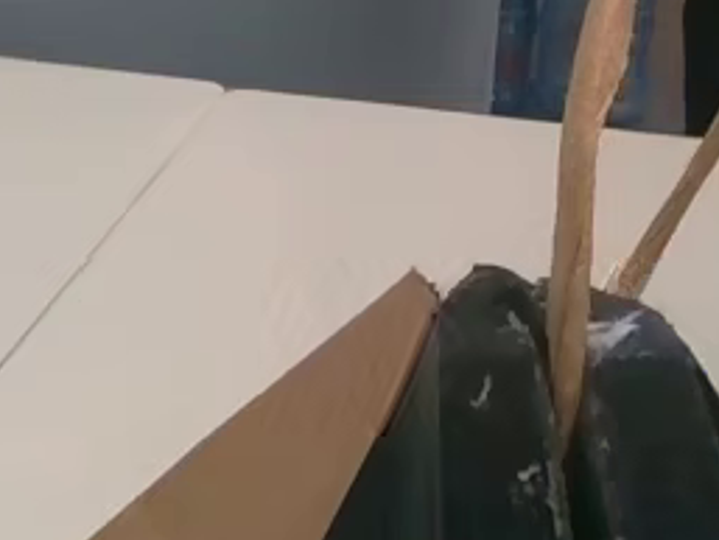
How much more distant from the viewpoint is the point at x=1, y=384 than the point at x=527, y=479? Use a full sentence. Along the optical axis, the point at x=1, y=384 is offset behind the point at x=527, y=479 by 35.1 cm.
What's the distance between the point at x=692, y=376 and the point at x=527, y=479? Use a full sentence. A straight line from the point at x=692, y=376 to the point at x=527, y=479 would be 1.6 cm long.
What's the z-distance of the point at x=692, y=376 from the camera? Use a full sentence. The point at x=692, y=376 has a depth from the camera of 7.4 cm.
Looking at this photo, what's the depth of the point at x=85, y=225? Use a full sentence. As far as I can tell, the point at x=85, y=225 is 51.5 cm from the camera.
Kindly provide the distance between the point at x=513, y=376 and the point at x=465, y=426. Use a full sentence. The vector from the point at x=513, y=376 to the point at x=465, y=426 has a length of 0.6 cm.
